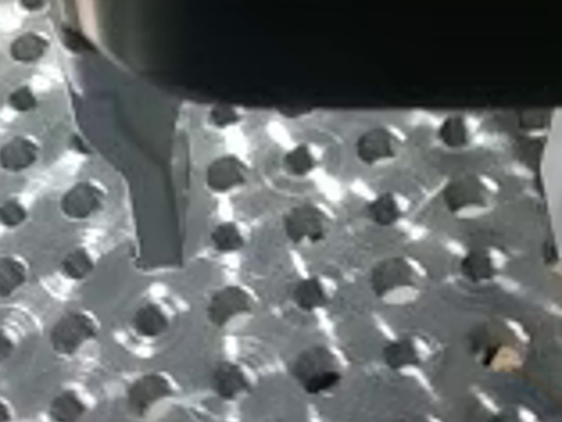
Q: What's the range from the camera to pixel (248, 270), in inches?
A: Around 7 in.
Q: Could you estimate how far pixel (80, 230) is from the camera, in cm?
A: The camera is 20 cm from pixel (80, 230).
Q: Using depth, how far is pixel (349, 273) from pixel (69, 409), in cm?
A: approx 5 cm
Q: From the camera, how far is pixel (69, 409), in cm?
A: It's roughly 18 cm from the lens.
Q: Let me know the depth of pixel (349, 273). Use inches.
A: Somewhere near 7 in.
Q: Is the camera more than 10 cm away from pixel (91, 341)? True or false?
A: True
